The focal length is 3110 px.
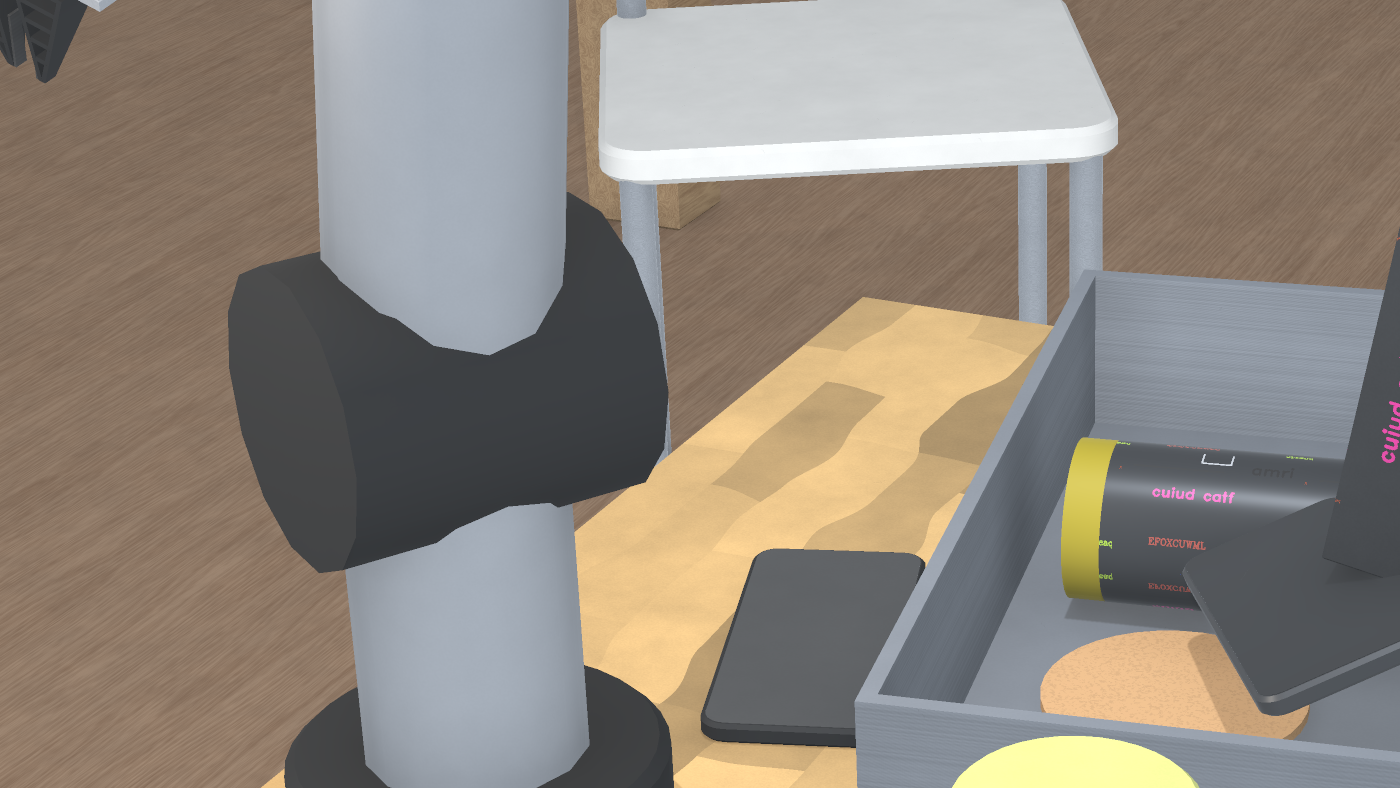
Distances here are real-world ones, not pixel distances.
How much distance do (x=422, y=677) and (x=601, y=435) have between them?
10.6 cm

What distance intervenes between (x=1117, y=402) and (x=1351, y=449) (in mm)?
311

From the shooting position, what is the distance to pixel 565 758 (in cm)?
109.0

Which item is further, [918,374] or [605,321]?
[918,374]

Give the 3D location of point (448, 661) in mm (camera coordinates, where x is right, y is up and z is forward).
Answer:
(-85, -91, 1056)

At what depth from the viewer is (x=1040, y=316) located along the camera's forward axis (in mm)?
3079

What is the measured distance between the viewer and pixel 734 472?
4.570 feet

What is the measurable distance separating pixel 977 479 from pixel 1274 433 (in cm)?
24.3

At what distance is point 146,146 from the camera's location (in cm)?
410.0

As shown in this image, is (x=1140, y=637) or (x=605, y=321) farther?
(x=1140, y=637)

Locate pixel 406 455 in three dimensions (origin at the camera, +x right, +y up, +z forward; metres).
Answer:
(-0.094, -0.020, 0.997)

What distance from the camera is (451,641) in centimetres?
105.3

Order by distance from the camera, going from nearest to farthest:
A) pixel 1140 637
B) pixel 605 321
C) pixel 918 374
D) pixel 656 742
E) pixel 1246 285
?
pixel 605 321
pixel 656 742
pixel 1140 637
pixel 1246 285
pixel 918 374

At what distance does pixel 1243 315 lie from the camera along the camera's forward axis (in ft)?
4.506

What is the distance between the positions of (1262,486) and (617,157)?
1443mm

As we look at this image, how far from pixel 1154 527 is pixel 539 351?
310 millimetres

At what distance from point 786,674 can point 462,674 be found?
186 mm

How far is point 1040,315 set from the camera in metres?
3.079

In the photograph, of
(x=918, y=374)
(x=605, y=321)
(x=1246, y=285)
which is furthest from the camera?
(x=918, y=374)

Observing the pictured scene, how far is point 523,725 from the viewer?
3.515 feet

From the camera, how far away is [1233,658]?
3.627ft

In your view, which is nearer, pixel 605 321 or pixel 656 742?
pixel 605 321

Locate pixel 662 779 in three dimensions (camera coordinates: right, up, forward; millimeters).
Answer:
(-13, -136, 1098)
